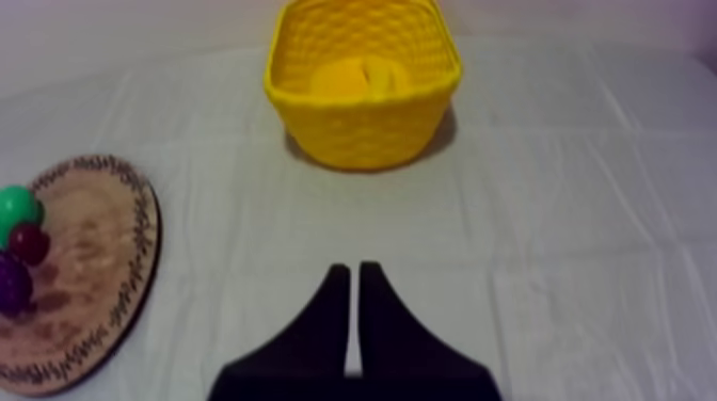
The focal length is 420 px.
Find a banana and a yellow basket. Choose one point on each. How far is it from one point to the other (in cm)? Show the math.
Banana: pixel (383, 81), depth ~ 49.8 cm
Yellow basket: pixel (363, 139), depth ~ 36.9 cm
Gap in the image plane ~ 9.5 cm
Depth gap = 49.8 - 36.9 = 12.9 cm
Total distance = sqrt(gap in the image plane**2 + depth gap**2) = sqrt(9.5**2 + 12.9**2) = 16.0 cm
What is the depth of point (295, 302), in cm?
34.1
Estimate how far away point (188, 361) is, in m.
0.31
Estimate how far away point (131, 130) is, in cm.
47.6
